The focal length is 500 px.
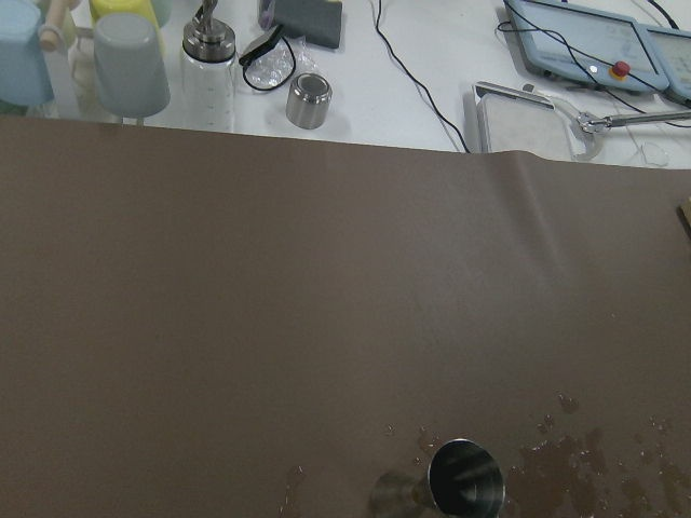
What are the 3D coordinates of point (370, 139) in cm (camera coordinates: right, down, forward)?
(3.5, -17.4, 71.5)

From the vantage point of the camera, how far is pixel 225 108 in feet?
1.81

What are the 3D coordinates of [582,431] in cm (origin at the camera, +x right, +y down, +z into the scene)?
(21.2, 15.2, 44.9)

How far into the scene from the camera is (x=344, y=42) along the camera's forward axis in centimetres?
81.7

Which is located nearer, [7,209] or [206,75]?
[7,209]

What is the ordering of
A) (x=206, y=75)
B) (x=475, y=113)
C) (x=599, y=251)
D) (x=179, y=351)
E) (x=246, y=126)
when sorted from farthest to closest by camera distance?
1. (x=475, y=113)
2. (x=246, y=126)
3. (x=599, y=251)
4. (x=206, y=75)
5. (x=179, y=351)

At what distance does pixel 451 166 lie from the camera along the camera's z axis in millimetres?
579

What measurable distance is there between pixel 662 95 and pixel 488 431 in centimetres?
85.2

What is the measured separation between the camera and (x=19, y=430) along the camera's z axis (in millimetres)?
344

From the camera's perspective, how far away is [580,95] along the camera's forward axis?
89.3 cm

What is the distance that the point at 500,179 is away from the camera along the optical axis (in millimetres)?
583

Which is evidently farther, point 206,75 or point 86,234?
point 206,75

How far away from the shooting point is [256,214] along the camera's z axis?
48.1 centimetres

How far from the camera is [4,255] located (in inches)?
15.86

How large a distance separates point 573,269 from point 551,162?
15.3 cm

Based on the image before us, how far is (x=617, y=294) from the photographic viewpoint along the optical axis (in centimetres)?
54.2

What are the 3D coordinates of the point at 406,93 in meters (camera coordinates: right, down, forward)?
(0.095, -0.265, 0.789)

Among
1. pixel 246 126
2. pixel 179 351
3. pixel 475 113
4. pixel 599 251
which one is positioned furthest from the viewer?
pixel 475 113

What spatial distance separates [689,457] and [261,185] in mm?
479

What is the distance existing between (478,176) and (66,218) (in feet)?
1.40

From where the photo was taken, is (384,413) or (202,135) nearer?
(384,413)

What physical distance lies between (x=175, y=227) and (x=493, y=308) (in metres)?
0.31

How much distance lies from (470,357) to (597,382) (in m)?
0.13
